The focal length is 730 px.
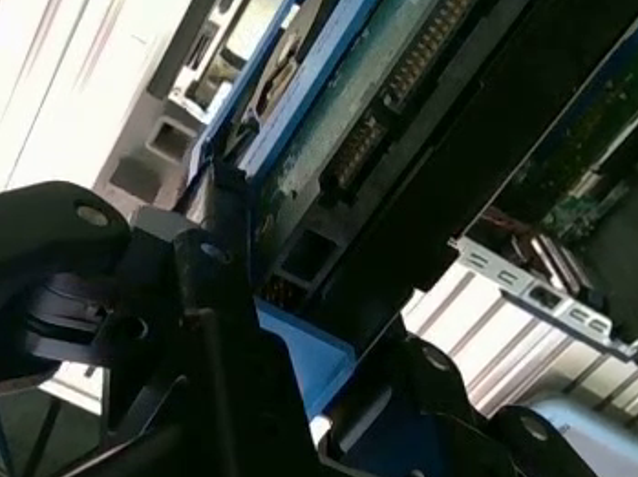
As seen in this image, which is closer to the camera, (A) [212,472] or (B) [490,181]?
(A) [212,472]

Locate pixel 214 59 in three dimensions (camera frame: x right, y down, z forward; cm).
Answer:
(-5.4, -9.2, 37.3)

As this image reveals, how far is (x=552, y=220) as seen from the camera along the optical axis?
0.592 metres

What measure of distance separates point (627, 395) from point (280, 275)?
0.666 m

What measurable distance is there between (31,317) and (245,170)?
0.239ft

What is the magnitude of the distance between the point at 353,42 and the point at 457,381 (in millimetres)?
69

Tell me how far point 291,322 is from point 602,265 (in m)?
0.485

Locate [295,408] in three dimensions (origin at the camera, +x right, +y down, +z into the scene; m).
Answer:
(-0.003, 0.021, 0.090)

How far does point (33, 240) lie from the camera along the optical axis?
97mm

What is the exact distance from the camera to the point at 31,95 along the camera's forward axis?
1.794 ft

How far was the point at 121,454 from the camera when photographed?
78 mm

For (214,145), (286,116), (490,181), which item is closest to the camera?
(490,181)

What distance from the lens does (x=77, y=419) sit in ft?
5.698

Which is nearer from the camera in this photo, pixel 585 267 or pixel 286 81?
pixel 286 81

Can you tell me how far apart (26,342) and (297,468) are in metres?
0.049

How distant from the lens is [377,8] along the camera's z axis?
0.477ft

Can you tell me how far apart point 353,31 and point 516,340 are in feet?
1.874

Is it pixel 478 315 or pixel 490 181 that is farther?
pixel 478 315

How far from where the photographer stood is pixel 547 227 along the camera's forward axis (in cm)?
59.9

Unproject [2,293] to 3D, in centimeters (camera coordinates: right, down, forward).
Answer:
(-4.2, 0.7, 9.2)

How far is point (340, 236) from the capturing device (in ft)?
0.433

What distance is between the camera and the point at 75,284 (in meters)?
0.107

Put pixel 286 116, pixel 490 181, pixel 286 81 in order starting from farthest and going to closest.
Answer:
pixel 286 81
pixel 286 116
pixel 490 181
